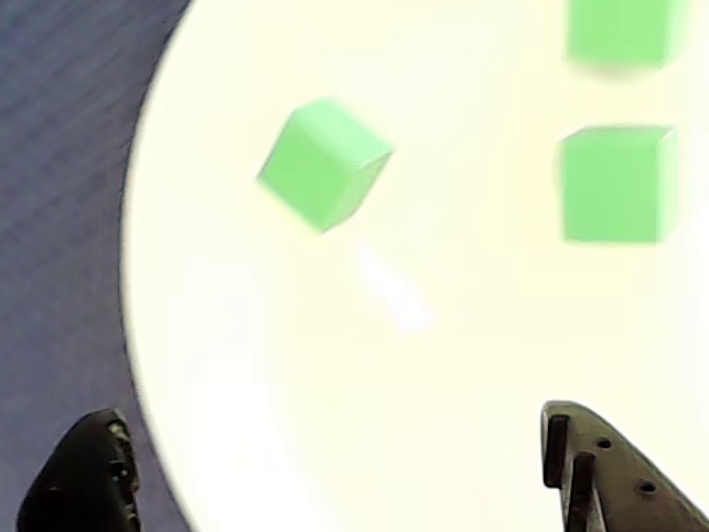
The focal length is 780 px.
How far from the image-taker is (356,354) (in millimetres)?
213

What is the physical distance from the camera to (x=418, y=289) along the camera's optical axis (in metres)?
0.197

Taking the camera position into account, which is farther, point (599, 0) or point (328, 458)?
point (328, 458)

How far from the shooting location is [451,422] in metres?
0.202

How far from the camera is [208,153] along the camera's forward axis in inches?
7.61

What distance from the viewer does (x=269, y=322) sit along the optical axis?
215mm

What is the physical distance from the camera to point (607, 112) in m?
0.159

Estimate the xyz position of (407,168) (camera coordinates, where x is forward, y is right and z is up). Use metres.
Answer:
(0.188, 0.013, 0.024)

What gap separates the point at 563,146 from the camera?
15.3 cm

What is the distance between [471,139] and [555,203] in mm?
25

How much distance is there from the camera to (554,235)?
0.569ft

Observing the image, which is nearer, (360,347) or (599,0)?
(599,0)

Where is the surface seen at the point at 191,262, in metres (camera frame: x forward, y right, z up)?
(0.204, -0.045, 0.001)

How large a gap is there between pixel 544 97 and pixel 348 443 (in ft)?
0.373

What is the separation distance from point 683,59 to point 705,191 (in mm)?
29

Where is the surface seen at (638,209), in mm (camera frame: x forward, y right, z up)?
(147, 57, 12)

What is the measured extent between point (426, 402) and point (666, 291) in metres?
0.074

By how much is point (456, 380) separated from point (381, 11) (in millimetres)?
96

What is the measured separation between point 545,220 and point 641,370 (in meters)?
0.042

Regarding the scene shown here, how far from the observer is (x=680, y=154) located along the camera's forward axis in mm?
152
